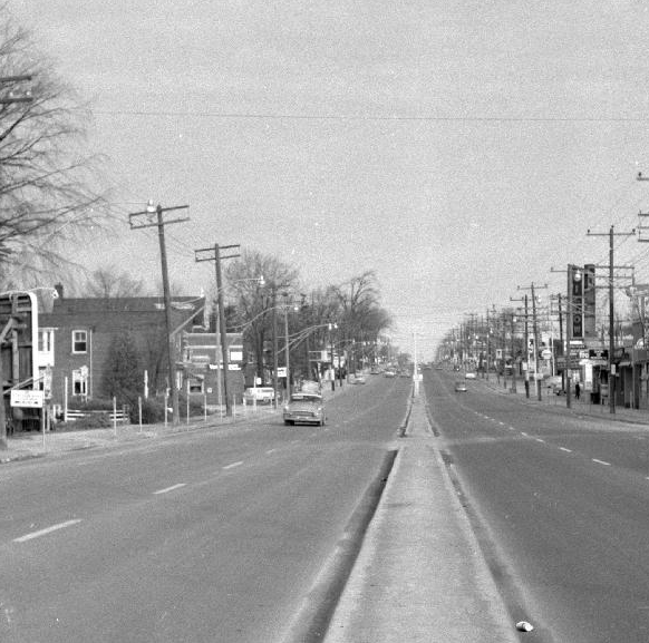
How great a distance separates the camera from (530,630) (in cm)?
878

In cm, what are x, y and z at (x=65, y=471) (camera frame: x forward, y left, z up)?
(2663, 555, -324)

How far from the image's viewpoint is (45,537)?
14.3 metres

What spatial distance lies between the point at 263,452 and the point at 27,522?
60.4 feet

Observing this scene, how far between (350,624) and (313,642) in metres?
0.39

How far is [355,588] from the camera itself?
9760 mm

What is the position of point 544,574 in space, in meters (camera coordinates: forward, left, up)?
(11.53, -2.08, -2.39)

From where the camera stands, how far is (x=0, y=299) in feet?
154

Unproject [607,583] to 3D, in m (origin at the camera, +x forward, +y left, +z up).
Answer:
(10.86, -2.52, -2.34)

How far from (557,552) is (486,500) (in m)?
6.20

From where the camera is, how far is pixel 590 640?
844 cm

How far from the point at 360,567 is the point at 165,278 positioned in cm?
4844

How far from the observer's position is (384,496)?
18416 millimetres

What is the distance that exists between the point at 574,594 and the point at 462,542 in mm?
2233

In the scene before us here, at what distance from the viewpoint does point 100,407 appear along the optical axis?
68.6m

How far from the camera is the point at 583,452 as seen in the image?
106 ft

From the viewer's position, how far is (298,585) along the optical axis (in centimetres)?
1106
